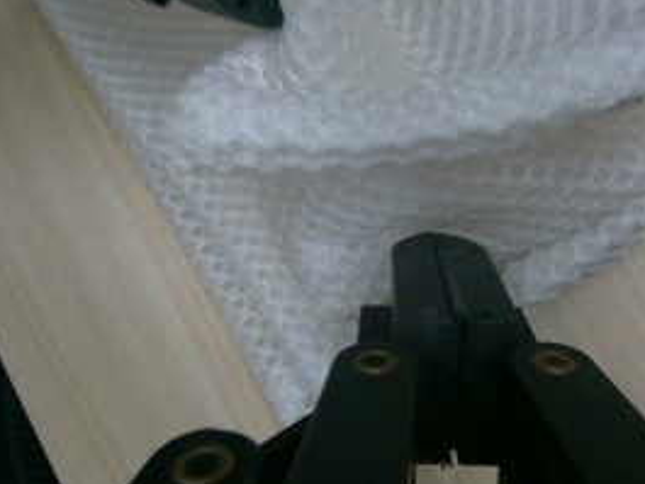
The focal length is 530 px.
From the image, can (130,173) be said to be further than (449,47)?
Yes

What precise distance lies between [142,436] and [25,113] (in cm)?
8.7

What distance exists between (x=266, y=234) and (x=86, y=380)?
0.06 metres

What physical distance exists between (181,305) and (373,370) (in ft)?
0.26

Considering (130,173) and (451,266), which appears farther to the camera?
(130,173)

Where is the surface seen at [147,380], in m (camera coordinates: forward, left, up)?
(0.130, 0.041, -0.033)

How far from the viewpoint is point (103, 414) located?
131 millimetres

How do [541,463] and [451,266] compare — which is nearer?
[541,463]

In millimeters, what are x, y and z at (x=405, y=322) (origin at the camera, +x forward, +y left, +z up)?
(67, -11, -10)

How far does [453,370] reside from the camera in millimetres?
67

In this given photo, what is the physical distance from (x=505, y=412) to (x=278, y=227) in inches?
2.25

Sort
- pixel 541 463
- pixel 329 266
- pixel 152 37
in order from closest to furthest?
pixel 541 463 < pixel 329 266 < pixel 152 37

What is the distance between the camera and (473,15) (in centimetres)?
10.2

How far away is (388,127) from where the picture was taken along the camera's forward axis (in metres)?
0.07

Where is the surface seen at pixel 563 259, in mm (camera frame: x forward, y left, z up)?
(97, -46, -3)

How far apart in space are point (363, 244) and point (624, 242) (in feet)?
0.17

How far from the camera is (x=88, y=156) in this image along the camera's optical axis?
141mm

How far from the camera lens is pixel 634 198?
93 millimetres

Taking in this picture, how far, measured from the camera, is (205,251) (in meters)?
0.11

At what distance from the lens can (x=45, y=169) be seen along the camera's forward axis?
0.14 m

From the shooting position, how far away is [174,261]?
13.2 centimetres

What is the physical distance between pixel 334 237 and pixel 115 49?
0.224 feet

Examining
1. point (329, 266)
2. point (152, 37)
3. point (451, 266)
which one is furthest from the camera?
point (152, 37)
